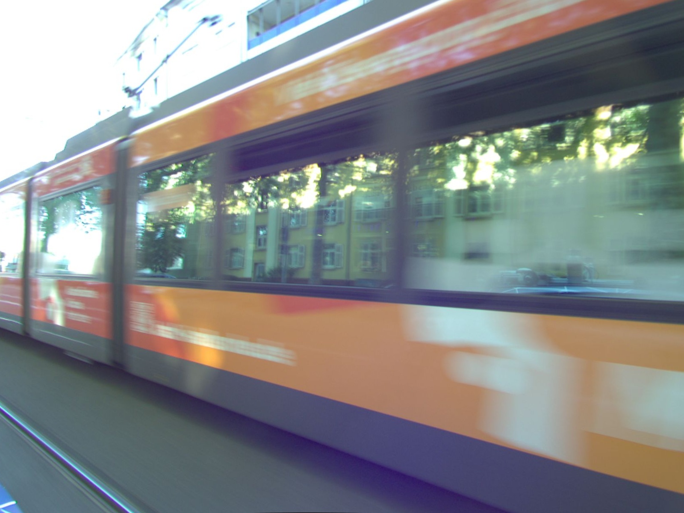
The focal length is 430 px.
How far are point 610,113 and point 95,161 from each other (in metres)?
5.47

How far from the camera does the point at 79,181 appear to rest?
5727 millimetres

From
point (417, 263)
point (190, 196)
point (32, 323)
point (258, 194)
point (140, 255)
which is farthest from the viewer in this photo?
point (32, 323)

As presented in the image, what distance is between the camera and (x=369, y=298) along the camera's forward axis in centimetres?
574

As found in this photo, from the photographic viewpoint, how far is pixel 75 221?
217 inches

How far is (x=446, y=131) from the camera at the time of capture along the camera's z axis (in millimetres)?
2392

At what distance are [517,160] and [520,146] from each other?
0.59 ft

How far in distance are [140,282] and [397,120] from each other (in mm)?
3231

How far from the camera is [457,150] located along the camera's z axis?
7.71 feet

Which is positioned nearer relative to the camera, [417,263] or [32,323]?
[417,263]

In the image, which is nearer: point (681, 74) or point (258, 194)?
point (681, 74)

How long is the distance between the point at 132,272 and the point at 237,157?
2.15 meters

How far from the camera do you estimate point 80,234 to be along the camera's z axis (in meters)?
5.53

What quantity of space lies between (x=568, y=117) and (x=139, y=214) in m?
4.01

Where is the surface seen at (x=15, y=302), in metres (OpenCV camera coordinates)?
(-5.80, 0.80, 7.16)

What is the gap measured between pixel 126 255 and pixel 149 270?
1.89ft

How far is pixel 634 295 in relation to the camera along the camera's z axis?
71.7 inches

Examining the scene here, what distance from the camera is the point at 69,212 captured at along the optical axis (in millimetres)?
5493

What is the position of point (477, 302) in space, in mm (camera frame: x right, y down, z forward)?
(1482, 498, 4836)

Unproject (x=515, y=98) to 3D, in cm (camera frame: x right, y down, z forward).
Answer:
(85, -75, 216)

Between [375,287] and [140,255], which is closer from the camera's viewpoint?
[140,255]

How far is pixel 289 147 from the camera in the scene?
9.72ft

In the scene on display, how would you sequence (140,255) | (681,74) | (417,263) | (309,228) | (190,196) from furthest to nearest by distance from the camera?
(140,255), (190,196), (309,228), (417,263), (681,74)
